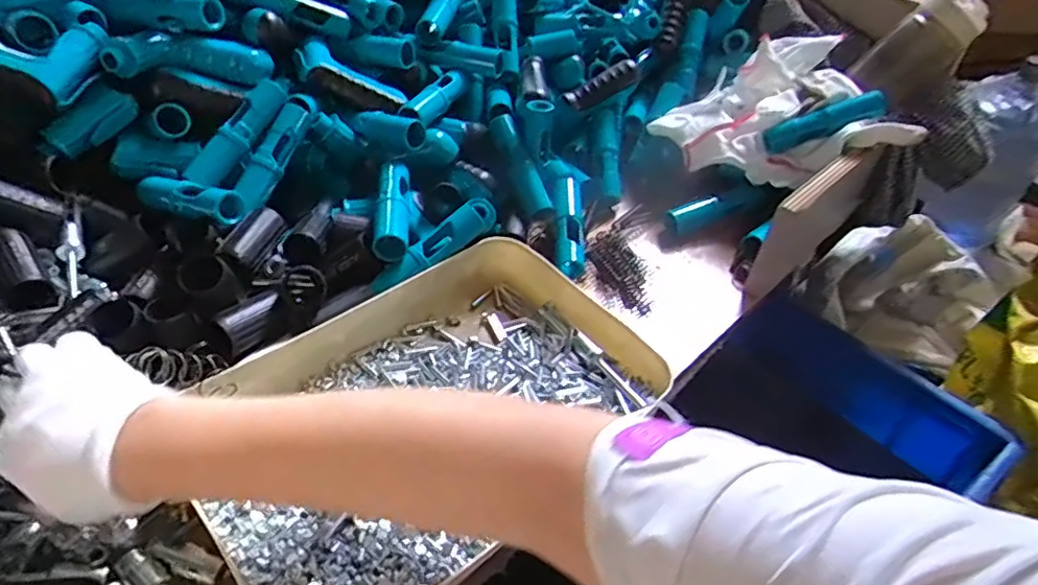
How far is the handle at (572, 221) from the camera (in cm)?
63.9
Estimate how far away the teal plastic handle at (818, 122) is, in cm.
64.1
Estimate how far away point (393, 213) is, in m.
0.549
